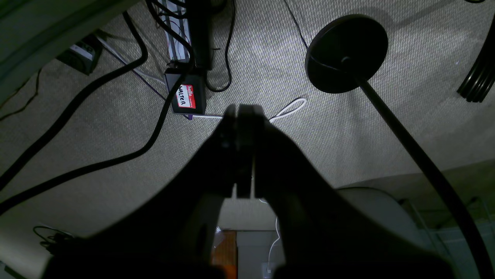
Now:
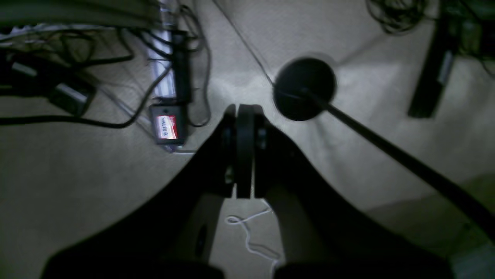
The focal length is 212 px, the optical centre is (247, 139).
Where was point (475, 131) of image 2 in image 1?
out of view
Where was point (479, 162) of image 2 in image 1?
out of view
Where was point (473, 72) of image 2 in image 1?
out of view
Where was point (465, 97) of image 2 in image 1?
out of view
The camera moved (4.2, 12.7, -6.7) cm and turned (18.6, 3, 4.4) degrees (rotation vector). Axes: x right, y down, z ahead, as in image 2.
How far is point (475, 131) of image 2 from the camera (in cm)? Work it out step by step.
Match in image 1: out of view, so can't triangulate
Depth by eye ≈ 43.2 cm
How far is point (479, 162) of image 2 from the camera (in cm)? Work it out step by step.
Match in image 1: out of view, so can't triangulate
Depth by eye ≈ 46.4 cm
